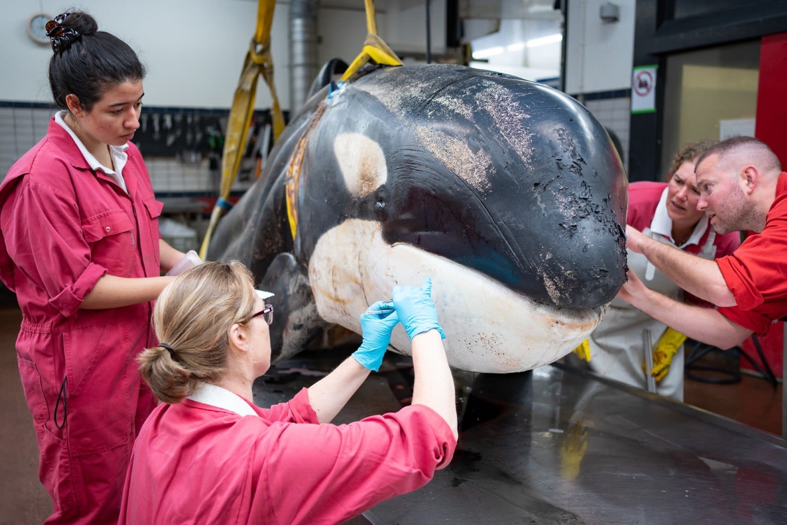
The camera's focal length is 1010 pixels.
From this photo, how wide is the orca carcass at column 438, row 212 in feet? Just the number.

3.5

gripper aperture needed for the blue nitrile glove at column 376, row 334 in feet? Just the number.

0.3

